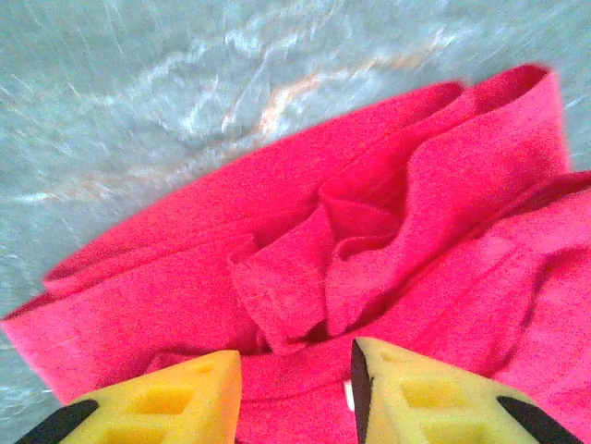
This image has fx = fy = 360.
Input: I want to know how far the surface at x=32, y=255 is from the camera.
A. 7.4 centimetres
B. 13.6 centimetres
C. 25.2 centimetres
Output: B. 13.6 centimetres
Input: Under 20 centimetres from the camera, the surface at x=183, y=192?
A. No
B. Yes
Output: B. Yes
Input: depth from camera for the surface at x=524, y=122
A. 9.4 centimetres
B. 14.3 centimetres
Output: B. 14.3 centimetres
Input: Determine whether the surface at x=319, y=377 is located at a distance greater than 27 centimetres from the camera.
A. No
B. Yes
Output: A. No
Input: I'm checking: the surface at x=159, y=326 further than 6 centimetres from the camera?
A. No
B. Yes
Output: B. Yes
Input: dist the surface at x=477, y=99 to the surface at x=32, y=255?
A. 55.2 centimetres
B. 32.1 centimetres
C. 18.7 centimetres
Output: C. 18.7 centimetres
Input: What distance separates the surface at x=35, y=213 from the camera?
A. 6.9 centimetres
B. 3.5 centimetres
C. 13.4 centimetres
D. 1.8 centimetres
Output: C. 13.4 centimetres
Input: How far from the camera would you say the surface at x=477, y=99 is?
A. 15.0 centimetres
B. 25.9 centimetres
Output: A. 15.0 centimetres
